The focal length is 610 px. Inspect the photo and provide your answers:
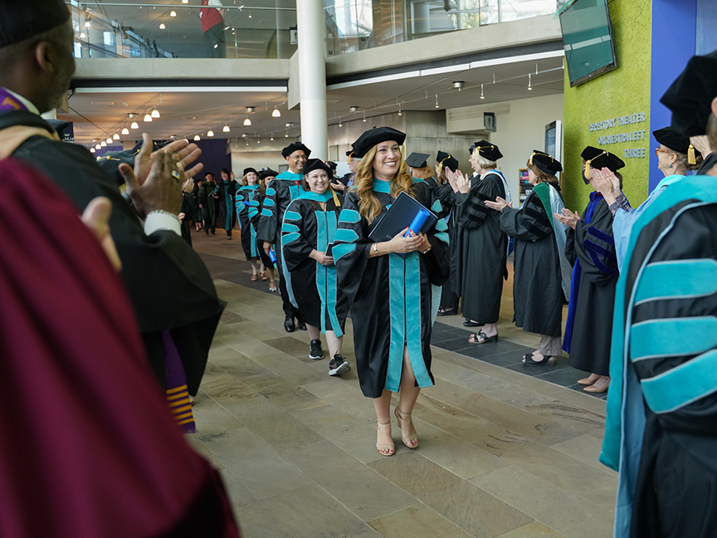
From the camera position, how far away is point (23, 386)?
522 mm

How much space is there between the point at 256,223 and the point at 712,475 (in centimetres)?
858

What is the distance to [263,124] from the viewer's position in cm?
2109

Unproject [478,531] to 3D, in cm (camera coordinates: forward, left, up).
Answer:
(279, -55, -120)

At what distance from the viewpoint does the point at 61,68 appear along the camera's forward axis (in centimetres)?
120

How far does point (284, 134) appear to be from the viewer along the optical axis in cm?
2570

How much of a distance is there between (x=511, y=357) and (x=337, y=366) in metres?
1.66

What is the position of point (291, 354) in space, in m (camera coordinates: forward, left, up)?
(6.09, 0.67, -0.86)

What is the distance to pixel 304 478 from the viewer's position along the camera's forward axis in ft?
11.2

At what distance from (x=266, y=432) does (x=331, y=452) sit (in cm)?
58

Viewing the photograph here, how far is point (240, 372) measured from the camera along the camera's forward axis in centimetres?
557

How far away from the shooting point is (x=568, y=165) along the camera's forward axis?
603 cm

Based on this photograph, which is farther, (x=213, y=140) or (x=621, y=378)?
(x=213, y=140)

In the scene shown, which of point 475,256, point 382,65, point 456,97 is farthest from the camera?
point 456,97

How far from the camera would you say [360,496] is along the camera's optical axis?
318cm

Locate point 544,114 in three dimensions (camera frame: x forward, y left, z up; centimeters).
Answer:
(1467, -448, 372)

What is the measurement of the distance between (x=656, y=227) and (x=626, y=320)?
27 cm

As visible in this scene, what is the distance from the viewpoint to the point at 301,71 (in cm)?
1162

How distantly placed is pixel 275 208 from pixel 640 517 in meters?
5.97

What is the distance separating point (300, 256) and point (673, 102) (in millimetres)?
4224

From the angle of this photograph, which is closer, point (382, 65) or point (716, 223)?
point (716, 223)

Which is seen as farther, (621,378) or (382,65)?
(382,65)

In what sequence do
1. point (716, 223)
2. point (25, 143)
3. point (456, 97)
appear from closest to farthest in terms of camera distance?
1. point (25, 143)
2. point (716, 223)
3. point (456, 97)
